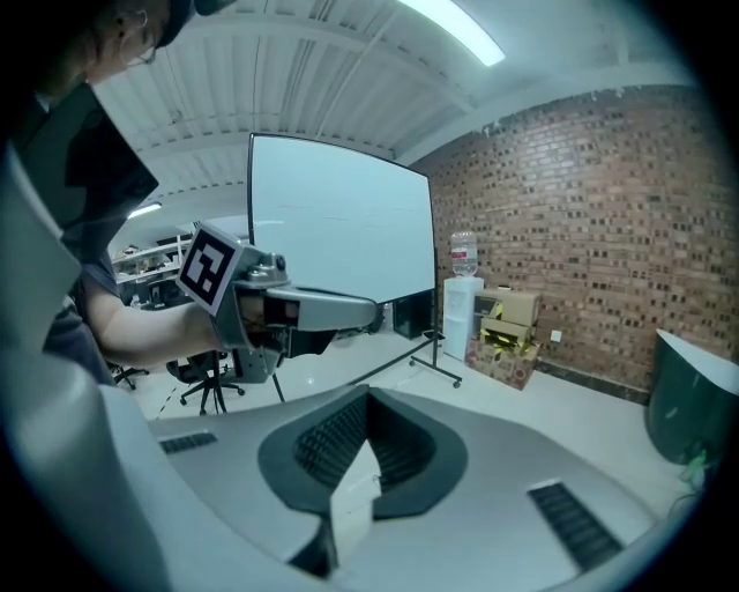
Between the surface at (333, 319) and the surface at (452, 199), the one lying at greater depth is the surface at (452, 199).
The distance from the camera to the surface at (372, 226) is 3.0 ft.
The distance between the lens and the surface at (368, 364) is 5.9 ft.
